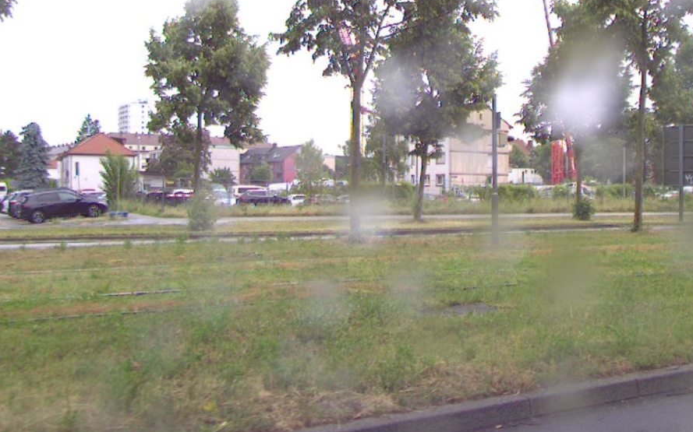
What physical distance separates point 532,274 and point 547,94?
96.8ft

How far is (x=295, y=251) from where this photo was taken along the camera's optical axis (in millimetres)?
13467

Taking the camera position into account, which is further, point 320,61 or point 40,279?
point 320,61

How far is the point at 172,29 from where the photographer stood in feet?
92.6

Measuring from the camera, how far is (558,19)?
2406 cm

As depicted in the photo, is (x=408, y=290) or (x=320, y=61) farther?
(x=320, y=61)

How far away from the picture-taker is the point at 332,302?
806cm

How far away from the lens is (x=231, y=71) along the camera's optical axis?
95.8 feet

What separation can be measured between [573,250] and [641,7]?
12.3 meters

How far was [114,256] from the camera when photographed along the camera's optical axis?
39.7 feet

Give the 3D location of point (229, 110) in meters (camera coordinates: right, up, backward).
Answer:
(-4.46, 3.88, -29.36)

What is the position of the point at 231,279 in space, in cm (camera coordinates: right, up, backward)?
(-142, -75, -965)

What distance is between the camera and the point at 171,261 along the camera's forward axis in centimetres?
1176

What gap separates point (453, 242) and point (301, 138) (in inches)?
1894

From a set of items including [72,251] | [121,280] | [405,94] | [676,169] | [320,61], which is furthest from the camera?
[676,169]

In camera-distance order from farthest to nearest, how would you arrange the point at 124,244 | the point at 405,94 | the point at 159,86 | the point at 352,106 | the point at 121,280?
the point at 405,94, the point at 159,86, the point at 352,106, the point at 124,244, the point at 121,280

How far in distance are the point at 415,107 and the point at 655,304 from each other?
85.8ft

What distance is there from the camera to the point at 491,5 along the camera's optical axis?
18.1 meters

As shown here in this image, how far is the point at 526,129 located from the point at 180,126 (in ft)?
58.2

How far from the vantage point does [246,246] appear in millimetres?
14675

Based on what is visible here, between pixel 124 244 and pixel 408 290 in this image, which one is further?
pixel 124 244

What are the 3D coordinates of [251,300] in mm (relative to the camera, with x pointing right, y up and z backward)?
(-980, -836, -8057)

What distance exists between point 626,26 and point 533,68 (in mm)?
15652
